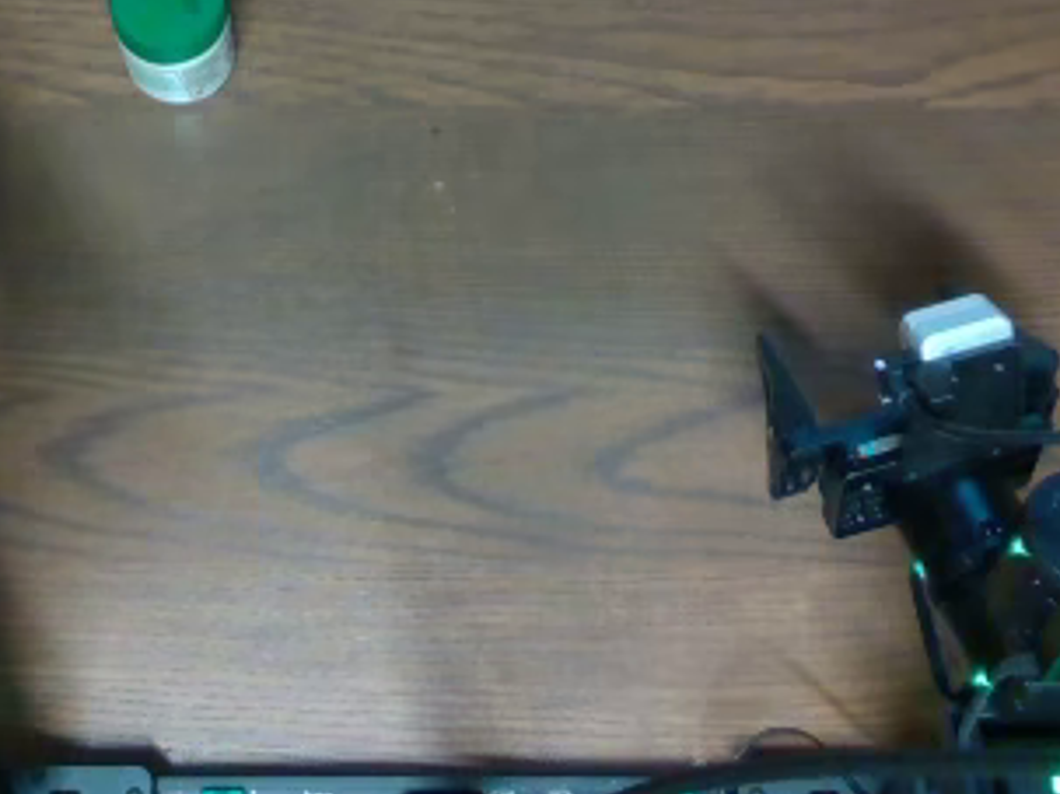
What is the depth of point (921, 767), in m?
0.72
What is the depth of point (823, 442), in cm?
74.6
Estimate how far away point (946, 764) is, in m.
0.67
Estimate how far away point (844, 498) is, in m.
0.75
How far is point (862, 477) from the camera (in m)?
0.74
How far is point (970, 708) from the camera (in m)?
0.67
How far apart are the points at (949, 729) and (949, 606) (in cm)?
5.3
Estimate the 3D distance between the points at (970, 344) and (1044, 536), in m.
0.20
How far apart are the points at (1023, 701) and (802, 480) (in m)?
0.15
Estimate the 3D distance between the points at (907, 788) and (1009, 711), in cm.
7.9
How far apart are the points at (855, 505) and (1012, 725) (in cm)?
12.0
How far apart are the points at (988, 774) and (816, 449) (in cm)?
16.0
